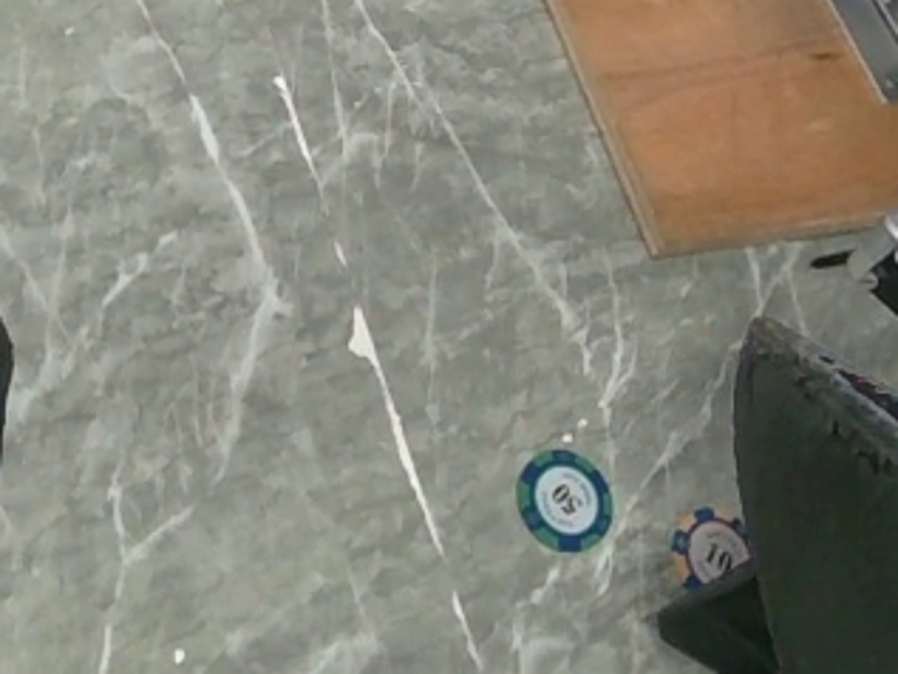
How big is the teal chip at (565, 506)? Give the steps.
True span ≈ 3.8 cm
Edge pixels: (565, 451), (565, 550)
Span in the image = 550 - 451 = 99 px
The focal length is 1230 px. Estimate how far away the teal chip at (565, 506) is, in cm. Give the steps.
Distance = focal length · true span / span in the image = 1230 · 3.8 / 99 = 47.2 cm
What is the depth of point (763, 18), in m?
0.65
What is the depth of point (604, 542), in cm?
47.3
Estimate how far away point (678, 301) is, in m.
0.55
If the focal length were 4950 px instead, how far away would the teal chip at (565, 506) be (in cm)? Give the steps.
Distance = focal length · true span / span in the image = 4950 · 3.8 / 99 = 190.0 cm
